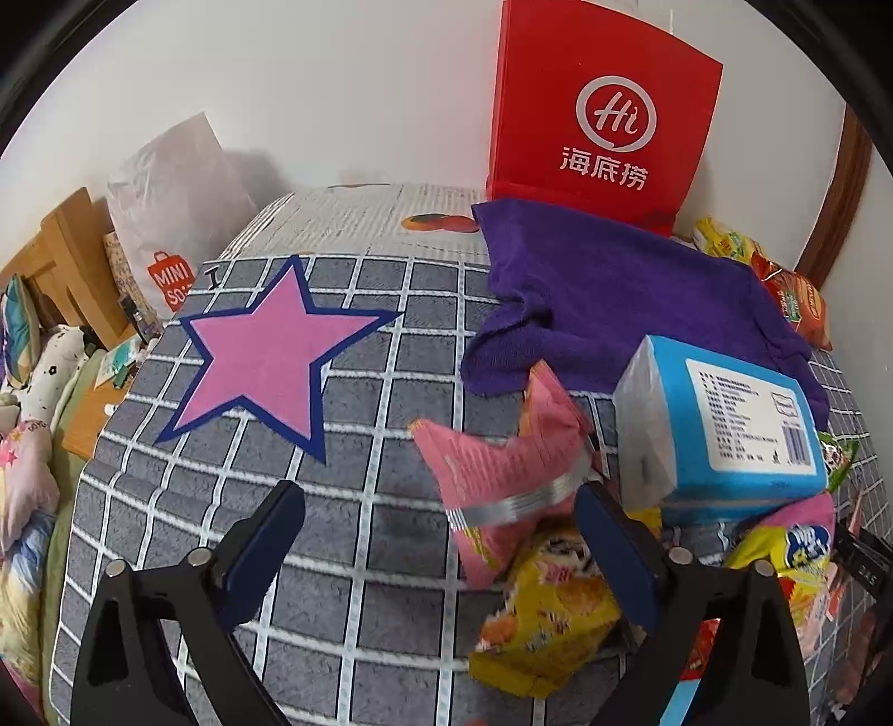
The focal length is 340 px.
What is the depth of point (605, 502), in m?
0.090
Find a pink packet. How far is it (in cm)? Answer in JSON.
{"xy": [497, 490], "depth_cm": 12.4}
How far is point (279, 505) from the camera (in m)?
0.089
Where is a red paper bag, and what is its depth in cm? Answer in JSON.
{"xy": [618, 139], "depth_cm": 23.7}
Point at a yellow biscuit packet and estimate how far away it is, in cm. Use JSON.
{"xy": [559, 614], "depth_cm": 9.2}
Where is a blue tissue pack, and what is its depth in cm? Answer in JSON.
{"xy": [718, 437], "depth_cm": 12.1}
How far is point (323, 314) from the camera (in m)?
0.239
